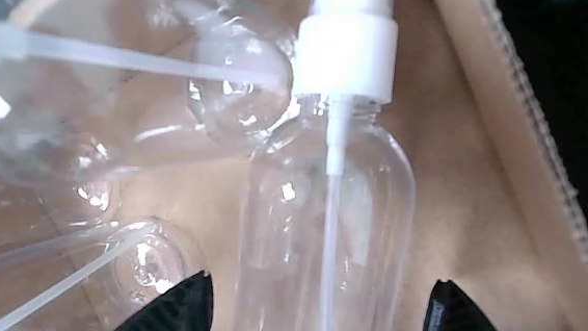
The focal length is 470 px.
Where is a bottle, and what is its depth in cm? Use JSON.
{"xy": [289, 320], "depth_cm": 15.0}
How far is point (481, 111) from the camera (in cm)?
11.5
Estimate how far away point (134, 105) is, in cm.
15.4
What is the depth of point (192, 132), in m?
0.15
